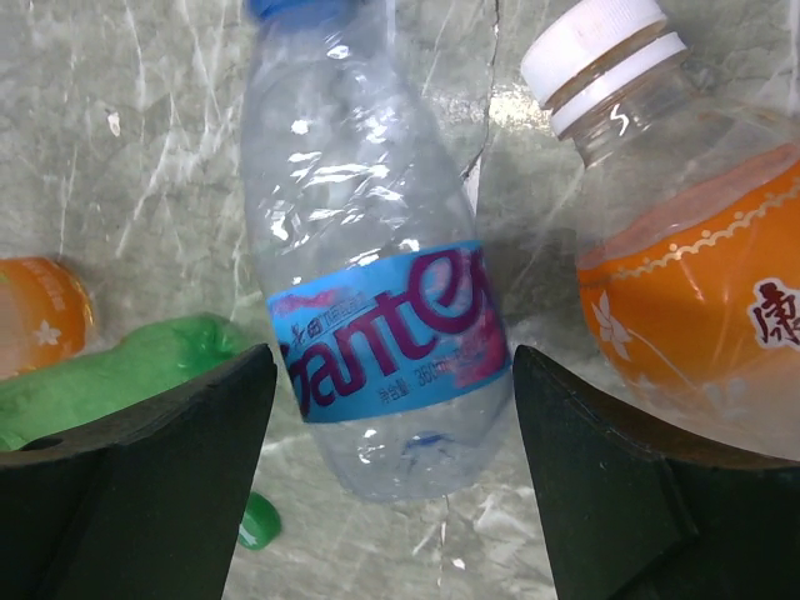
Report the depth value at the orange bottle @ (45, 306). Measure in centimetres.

25.7

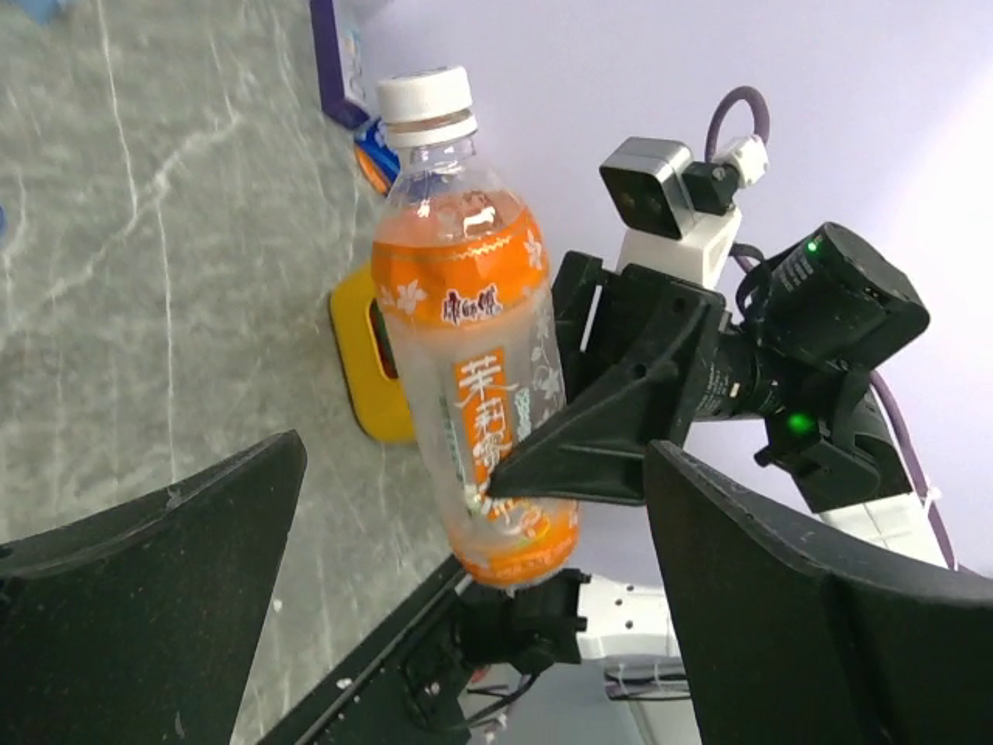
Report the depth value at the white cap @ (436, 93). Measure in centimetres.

19.0

